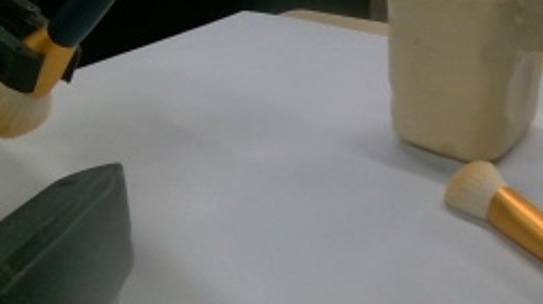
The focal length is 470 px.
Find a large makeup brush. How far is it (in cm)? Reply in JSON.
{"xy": [5, 111], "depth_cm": 26.3}
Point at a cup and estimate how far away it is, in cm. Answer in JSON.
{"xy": [468, 7], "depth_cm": 24.8}
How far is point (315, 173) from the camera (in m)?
0.316
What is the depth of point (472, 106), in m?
0.275
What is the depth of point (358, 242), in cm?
25.4
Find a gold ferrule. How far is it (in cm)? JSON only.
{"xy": [518, 218], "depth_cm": 23.2}
